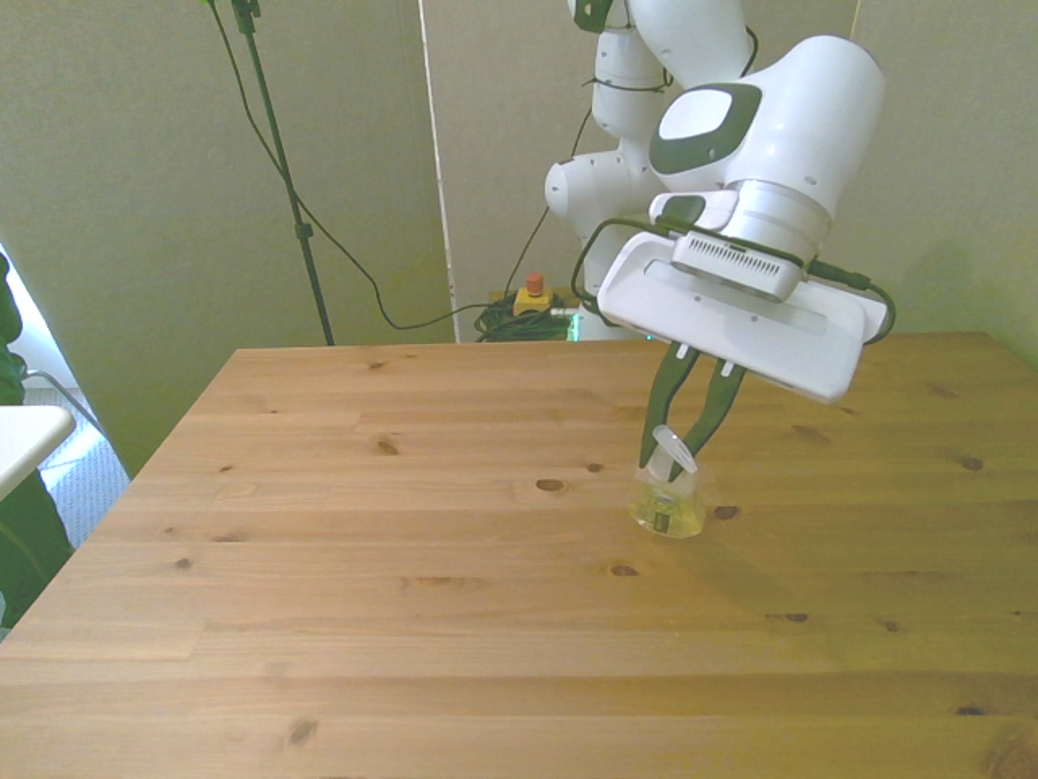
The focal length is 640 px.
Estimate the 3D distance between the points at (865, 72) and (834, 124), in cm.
4.5
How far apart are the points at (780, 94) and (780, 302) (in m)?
0.16
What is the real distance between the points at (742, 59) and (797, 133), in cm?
24.3
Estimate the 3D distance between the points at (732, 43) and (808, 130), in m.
0.25
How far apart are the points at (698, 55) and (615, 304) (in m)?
0.32
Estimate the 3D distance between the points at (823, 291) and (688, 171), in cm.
15.2
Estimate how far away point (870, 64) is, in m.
0.45
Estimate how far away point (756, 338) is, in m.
0.46
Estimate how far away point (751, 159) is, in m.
0.48
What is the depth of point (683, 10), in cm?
62.4
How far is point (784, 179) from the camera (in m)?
0.45
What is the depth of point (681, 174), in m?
0.53
